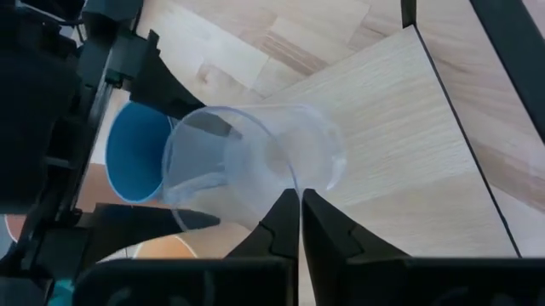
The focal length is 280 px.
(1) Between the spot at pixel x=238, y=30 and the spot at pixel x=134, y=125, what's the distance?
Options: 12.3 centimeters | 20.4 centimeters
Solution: 20.4 centimeters
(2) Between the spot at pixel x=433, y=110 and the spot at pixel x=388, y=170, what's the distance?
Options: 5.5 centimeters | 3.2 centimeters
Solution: 5.5 centimeters
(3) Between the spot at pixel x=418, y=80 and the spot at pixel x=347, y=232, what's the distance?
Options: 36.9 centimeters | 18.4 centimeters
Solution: 18.4 centimeters
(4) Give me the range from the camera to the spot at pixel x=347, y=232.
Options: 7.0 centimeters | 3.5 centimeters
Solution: 7.0 centimeters
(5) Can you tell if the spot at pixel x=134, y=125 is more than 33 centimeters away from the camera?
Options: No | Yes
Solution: No
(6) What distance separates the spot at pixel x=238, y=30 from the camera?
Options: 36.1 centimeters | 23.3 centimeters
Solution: 36.1 centimeters
